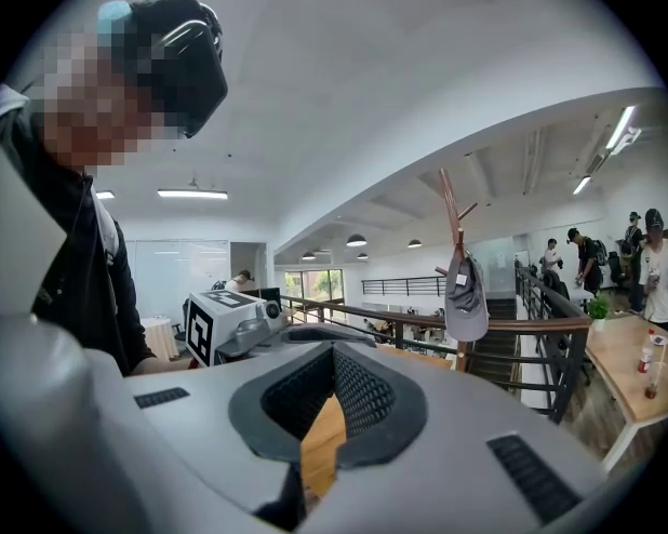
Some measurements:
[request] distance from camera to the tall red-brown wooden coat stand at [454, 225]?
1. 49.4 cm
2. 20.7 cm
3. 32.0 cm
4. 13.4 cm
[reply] 1
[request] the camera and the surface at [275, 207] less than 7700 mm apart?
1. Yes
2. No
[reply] 1
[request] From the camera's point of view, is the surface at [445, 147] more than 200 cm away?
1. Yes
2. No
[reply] 2
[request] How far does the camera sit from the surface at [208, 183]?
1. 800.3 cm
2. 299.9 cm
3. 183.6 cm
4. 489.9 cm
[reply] 2
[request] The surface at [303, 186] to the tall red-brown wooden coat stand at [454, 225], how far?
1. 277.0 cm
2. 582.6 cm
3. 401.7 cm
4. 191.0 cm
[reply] 1
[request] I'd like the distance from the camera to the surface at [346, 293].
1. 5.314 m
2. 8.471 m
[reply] 2
